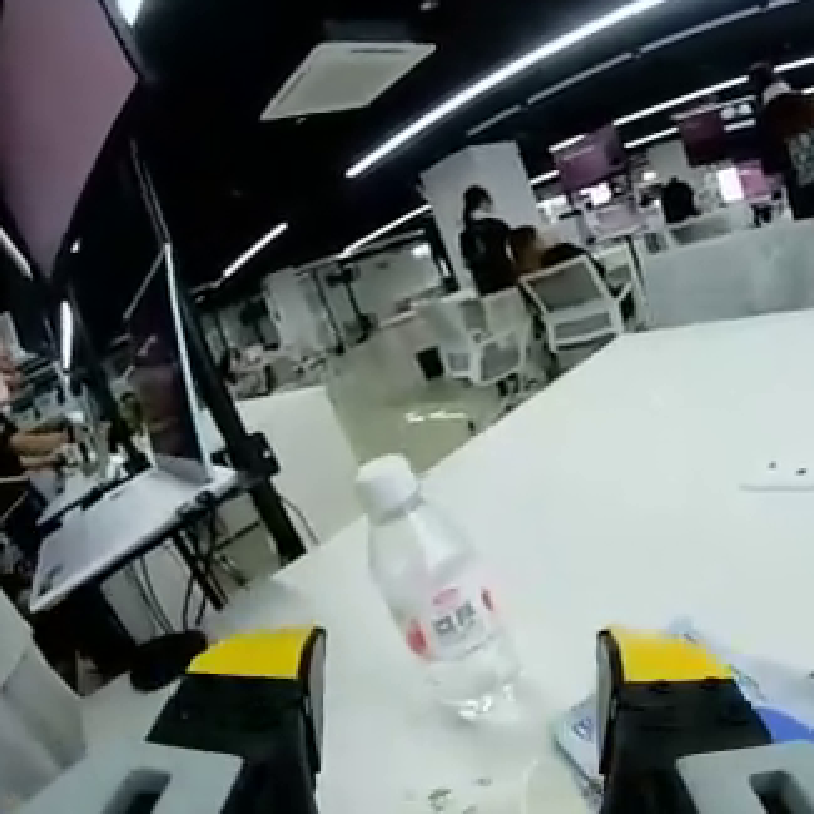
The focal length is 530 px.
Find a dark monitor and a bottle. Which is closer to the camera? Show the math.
Dark monitor: at (161, 381), depth ≈ 56.5 cm
Bottle: at (427, 574), depth ≈ 26.6 cm
Depths: 26.6 < 56.5
Closer to the camera: bottle
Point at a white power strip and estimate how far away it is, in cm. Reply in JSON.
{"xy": [812, 474], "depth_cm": 39.0}
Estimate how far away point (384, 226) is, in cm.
524.3
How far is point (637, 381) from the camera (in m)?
0.812
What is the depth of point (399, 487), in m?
0.267
